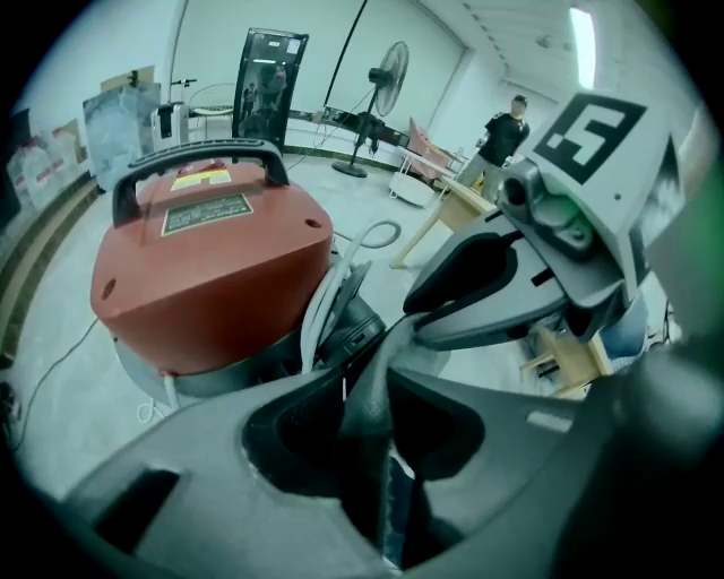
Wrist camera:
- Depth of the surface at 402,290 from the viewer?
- 30 inches
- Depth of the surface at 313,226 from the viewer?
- 4 inches
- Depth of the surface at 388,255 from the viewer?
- 36 inches
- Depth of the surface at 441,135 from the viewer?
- 87 inches
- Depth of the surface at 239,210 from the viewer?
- 4 inches
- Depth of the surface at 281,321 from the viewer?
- 4 inches
